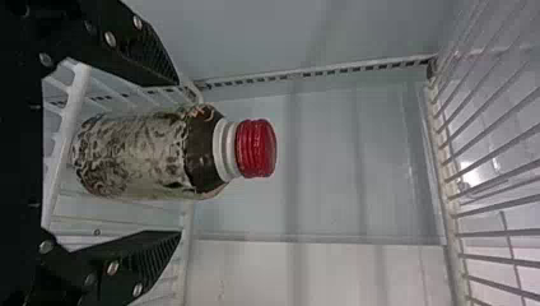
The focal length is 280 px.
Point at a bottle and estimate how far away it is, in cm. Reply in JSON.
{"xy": [158, 156], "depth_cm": 16.2}
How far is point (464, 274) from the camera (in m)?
0.24
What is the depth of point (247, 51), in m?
0.29
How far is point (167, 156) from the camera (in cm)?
16.1
